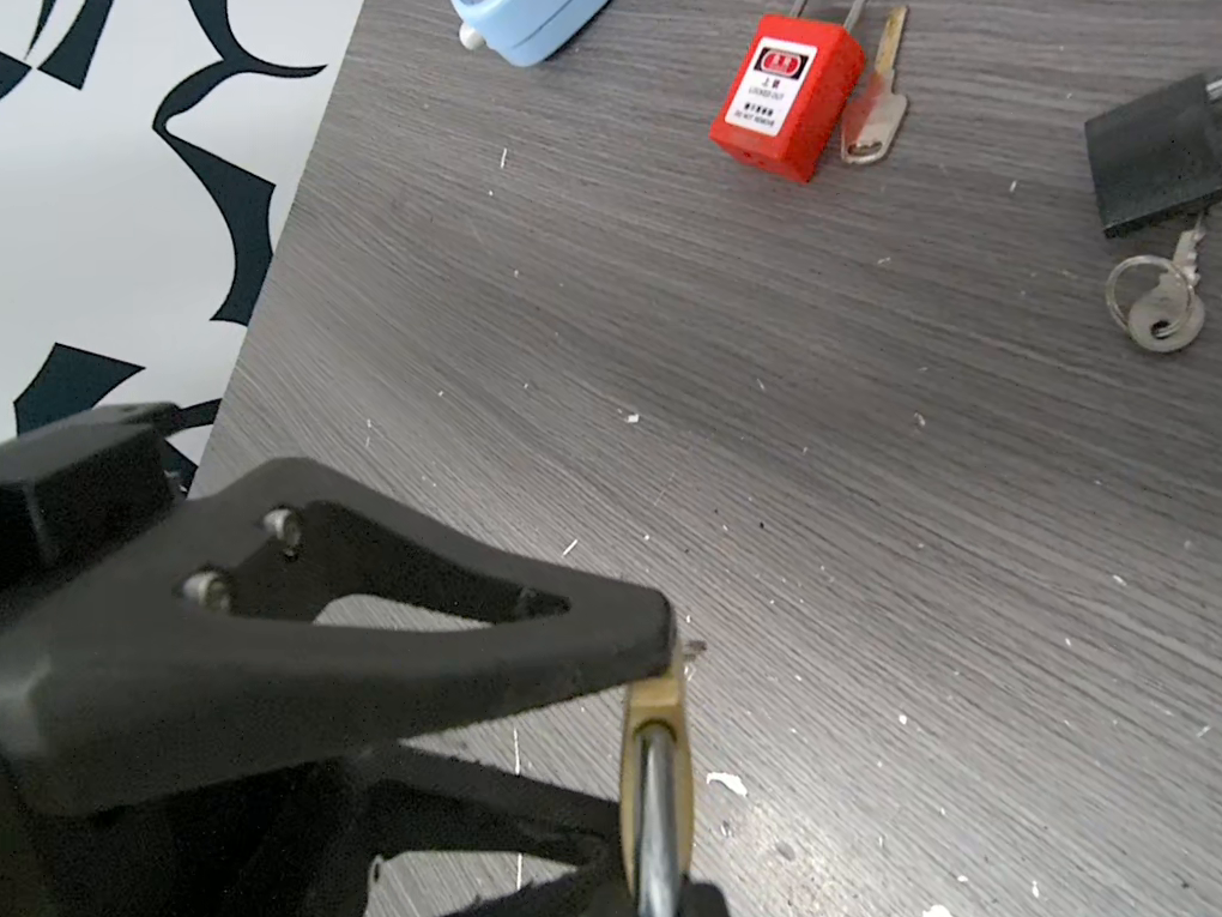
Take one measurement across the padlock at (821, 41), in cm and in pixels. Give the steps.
Physical size ≈ 4.0 cm
Edges: (766, 15), (865, 63)
Apparent size = √((865 − 766)² + (63 − 15)²) = 110 px
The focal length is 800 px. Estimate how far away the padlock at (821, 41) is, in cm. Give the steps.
Distance = focal length × physical size ÷ apparent size = 800 × 4.0 ÷ 110 = 29.1 cm
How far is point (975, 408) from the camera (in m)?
0.238
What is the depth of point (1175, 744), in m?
0.192
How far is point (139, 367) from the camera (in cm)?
63.6
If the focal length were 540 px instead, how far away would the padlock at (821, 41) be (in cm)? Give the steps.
Distance = focal length × physical size ÷ apparent size = 540 × 4.0 ÷ 110 = 19.6 cm
